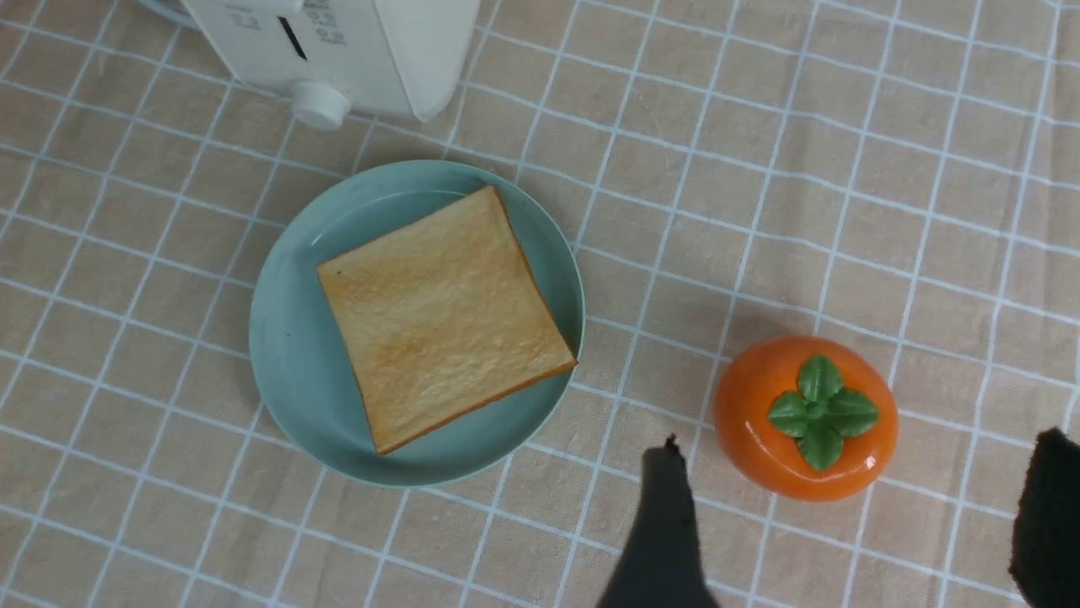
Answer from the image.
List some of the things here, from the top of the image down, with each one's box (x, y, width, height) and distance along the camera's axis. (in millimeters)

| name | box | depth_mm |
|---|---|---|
| white toaster | [182, 0, 298, 129] | 384 |
| light blue plate | [250, 160, 335, 326] | 428 |
| toasted bread slice | [317, 186, 259, 268] | 404 |
| orange persimmon container | [714, 336, 185, 166] | 368 |

